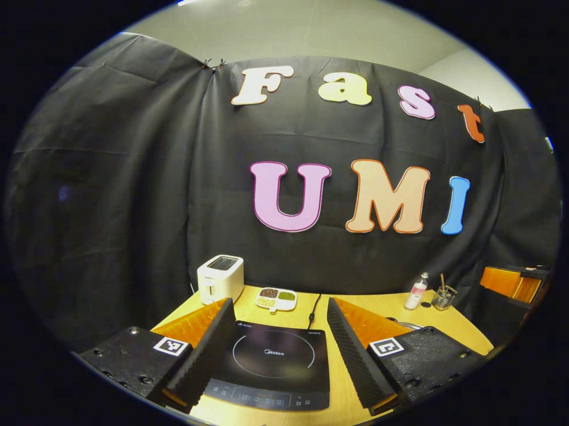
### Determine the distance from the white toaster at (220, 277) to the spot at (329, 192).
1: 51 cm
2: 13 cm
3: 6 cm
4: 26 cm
1

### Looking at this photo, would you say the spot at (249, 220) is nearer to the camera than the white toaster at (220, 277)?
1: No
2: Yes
1

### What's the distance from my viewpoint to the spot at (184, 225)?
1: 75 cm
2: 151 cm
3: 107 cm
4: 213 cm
1

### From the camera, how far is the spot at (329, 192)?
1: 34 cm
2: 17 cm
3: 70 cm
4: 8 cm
3

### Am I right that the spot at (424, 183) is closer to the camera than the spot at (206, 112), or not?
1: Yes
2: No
1

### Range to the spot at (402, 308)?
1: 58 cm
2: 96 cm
1

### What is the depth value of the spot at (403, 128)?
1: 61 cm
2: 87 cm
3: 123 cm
1

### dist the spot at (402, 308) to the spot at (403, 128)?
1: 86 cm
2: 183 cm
1

